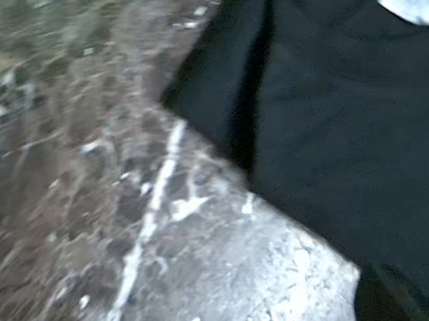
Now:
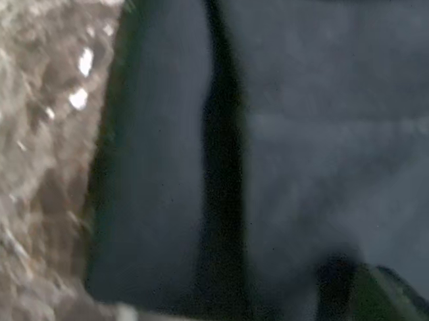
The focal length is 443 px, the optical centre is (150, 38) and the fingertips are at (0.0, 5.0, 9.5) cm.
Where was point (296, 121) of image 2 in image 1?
[292, 56]
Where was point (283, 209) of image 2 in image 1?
[276, 90]
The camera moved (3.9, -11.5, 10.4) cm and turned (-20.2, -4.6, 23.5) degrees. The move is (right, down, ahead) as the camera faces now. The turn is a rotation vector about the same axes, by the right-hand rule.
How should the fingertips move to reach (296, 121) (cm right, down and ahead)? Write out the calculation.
Same point in image 1: (292, 56)
Lens distortion: small
With the camera's turn undone = (292, 56) rotated by (20.2, 4.6, -23.5) degrees = (305, -177)
Disparity in y = -177 - 121 = -298 px
Pixels from centre = -177 - 38 = -215 px
Depth = (focal length × move down - pixels from centre × move ahead) / disparity = (443 × (-11.5) - (-215) × 10.4) / (-298) = (-5094.5 - (-2236)) / (-298) = -2858.5 / (-298) = 9.6 cm
Right of the camera = (x - centre x) × depth / focal length = (296 - 150) × 9.6 / 443 = 3.2 cm
Down from the camera = (y - centre y) × depth / focal length = (121 - 38) × 9.6 / 443 = 1.8 cm
From the fingertips = (right, down, depth) - fingertips = (3.2, 1.8, 9.6) - (0.0, 5.0, 9.5) = (3.2, -3.2, 0.1) cm
Between the fingers? no
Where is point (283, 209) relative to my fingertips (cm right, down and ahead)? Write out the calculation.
Same point in image 1: (276, 90)
Lens distortion: small
With the camera's turn undone = (276, 90) rotated by (20.2, 4.6, -23.5) degrees = (299, -132)
Disparity in y = -132 - 209 = -341 px
Pixels from centre = -132 - 38 = -170 px
Depth = (focal length × move down - pixels from centre × move ahead) / disparity = (443 × (-11.5) - (-170) × 10.4) / (-341) = (-5094.5 - (-1768)) / (-341) = -3326.5 / (-341) = 9.8 cm
Right of the camera ≈ 2.9 cm
Down from the camera ≈ 3.6 cm
From the fingertips = (right, down, depth) - fingertips = (2.9, 3.6, 9.8) - (0.0, 5.0, 9.5) = (2.9, -1.4, 0.3) cm
Between the fingers? maybe
